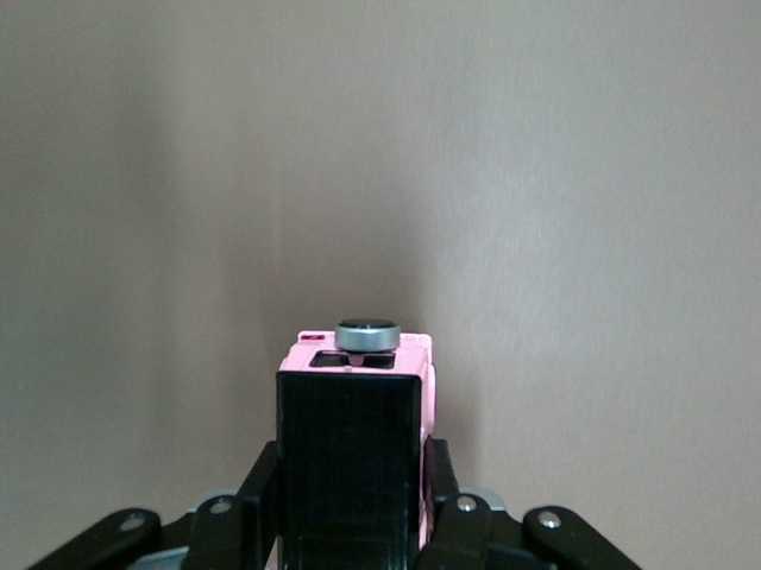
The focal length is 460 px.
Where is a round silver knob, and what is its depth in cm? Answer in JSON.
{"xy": [366, 334], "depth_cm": 14.8}
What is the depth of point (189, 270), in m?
0.18
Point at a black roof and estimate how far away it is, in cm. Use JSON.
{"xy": [351, 457], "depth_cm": 13.5}
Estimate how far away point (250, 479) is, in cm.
13.2
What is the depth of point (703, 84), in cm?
17.0
